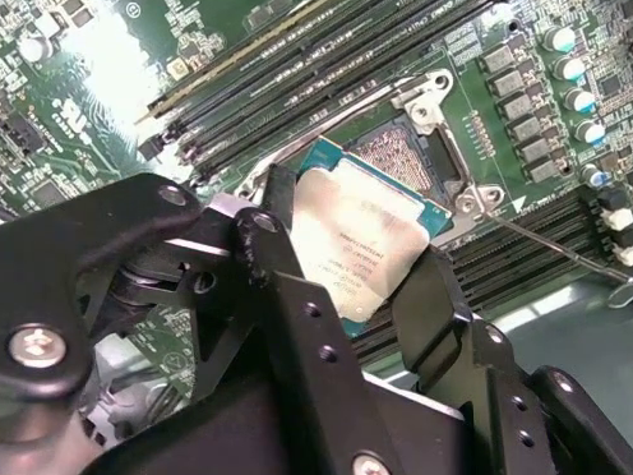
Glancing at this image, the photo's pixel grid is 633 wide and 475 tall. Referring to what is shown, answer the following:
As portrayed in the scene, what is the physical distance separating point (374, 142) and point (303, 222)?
3.28 inches

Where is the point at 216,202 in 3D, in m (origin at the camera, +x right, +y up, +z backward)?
(-0.025, 0.009, -0.125)

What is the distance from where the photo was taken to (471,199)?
0.723ft

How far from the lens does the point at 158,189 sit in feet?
0.34

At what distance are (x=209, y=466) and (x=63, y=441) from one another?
1.8 centimetres

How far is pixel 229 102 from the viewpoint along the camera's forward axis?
20.7 centimetres

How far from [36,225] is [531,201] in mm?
207

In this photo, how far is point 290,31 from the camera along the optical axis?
7.69 inches

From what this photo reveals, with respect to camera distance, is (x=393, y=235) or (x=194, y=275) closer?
(x=194, y=275)

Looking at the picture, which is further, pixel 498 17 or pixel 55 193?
pixel 55 193

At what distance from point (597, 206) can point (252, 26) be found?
0.526 feet

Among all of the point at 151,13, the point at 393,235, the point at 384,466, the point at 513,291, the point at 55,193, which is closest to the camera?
the point at 384,466

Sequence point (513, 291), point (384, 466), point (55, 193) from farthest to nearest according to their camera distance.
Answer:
point (513, 291)
point (55, 193)
point (384, 466)

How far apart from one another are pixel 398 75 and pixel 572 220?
104 millimetres

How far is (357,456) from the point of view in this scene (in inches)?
2.45

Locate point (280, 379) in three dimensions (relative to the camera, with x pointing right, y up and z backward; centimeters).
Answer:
(-0.5, -2.1, -7.4)

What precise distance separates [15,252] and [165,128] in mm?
145

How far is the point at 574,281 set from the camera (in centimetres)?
24.8

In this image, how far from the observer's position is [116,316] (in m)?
0.10

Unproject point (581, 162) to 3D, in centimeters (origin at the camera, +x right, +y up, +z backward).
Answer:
(11.6, 3.3, -22.1)

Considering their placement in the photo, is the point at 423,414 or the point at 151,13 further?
the point at 151,13

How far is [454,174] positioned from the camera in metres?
0.22

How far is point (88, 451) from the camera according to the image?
0.06 meters
